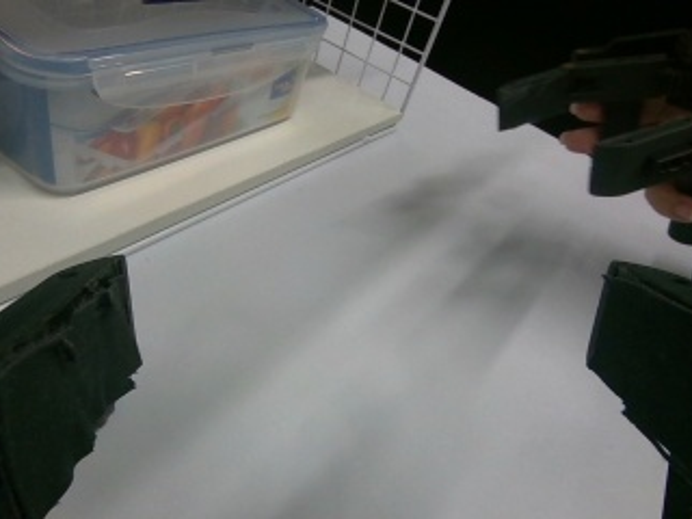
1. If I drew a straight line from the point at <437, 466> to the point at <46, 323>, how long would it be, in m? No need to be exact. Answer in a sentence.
The distance is about 0.17 m.
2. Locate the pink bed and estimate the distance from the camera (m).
There isn't a pink bed in this view.
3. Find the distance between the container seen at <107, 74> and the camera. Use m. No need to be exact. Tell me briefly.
Looks like 0.18 m.
